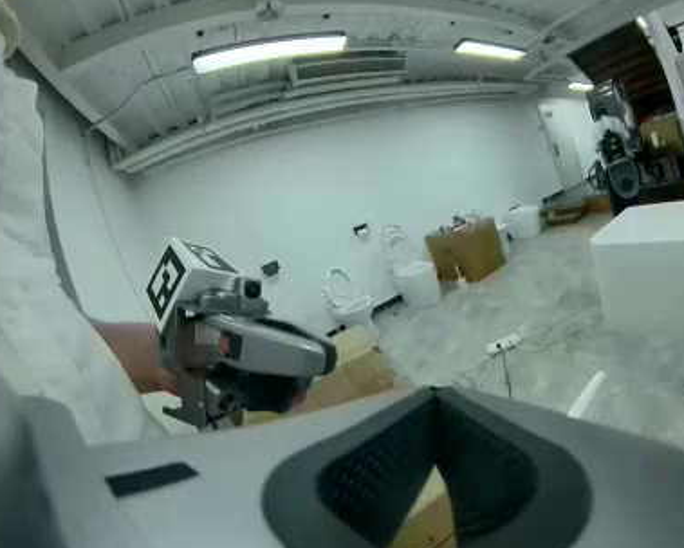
Input: Does the camera see the spot at (x=471, y=233) from a shorter distance than the spot at (x=287, y=276)? (Y/N)
Output: Y
Input: How far away from the viewer does the spot at (x=258, y=395) sit (m)?
Output: Around 0.25 metres
Input: Please tell me the depth of the spot at (x=399, y=345) as seen from the camera. Measure in m.
Output: Around 2.33 metres
Input: Give the depth of the spot at (x=318, y=280) relative to the camera. Measure in m.
Output: Around 3.20 metres
Input: What's the camera depth reading for the spot at (x=637, y=420) (m)?
Output: Around 0.58 metres
